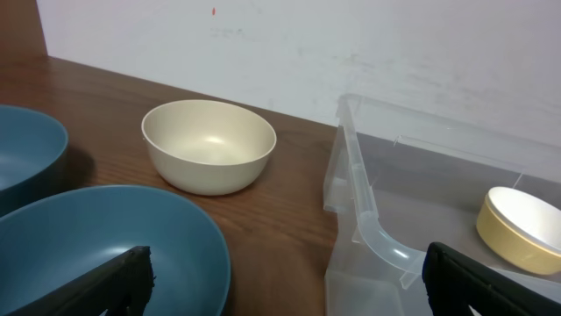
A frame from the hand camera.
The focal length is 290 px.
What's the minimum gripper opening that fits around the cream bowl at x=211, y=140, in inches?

It measures about 5.8 inches.

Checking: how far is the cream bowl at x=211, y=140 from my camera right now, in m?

About 0.439 meters.

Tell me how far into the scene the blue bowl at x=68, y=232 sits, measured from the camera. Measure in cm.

About 24.1 centimeters.

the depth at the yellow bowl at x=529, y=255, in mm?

It's roughly 335 millimeters from the lens.

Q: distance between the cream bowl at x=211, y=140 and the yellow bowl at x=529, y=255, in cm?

~43.9 centimeters

